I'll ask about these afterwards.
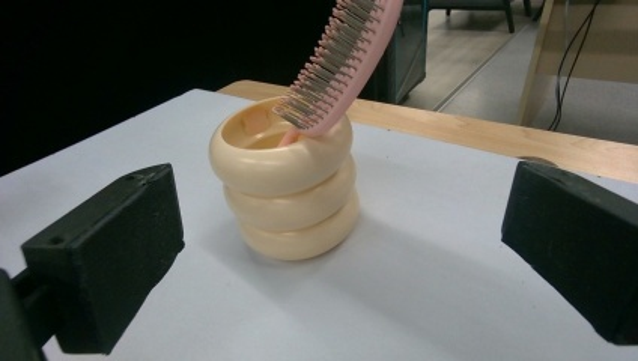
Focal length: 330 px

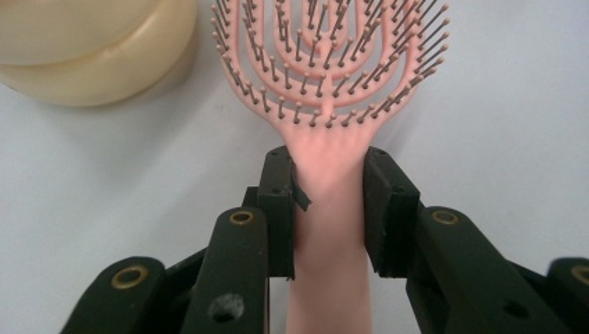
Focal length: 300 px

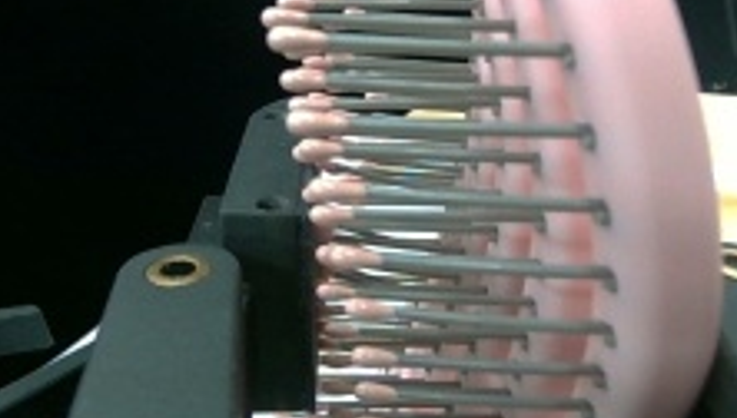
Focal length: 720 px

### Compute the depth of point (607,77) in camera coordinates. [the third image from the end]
111 cm.

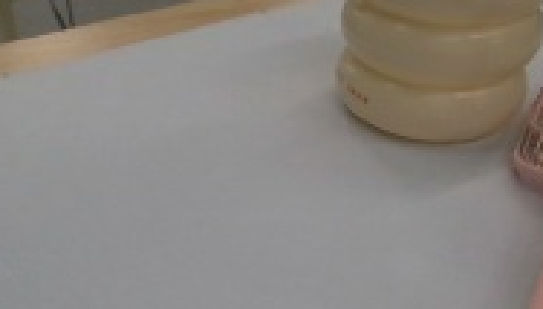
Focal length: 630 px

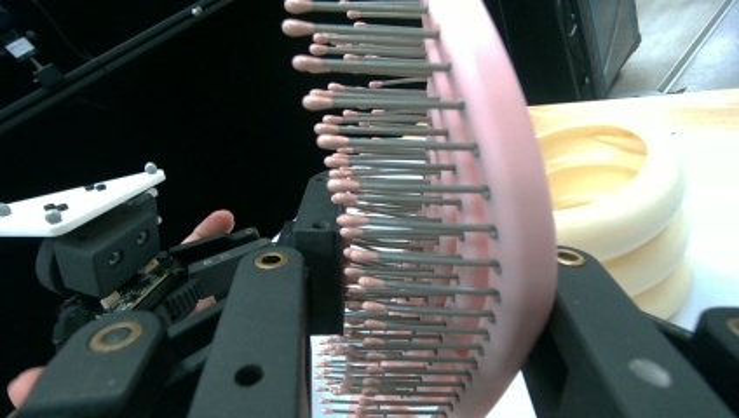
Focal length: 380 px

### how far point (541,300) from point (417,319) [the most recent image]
3 cm.

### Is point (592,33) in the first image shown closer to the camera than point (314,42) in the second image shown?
No.

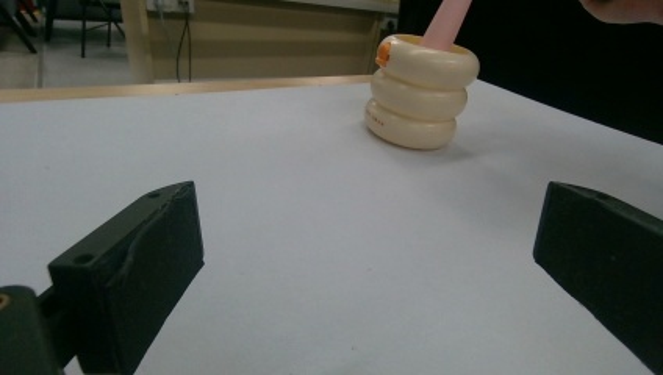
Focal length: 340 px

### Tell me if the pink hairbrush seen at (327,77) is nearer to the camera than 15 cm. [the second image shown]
Yes.

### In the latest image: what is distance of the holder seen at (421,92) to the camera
32 cm.

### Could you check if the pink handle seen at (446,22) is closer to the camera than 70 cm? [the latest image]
Yes.

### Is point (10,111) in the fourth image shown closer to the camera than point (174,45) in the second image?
No.

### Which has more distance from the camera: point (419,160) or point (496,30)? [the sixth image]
Point (496,30).

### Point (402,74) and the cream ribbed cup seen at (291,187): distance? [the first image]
183 cm.

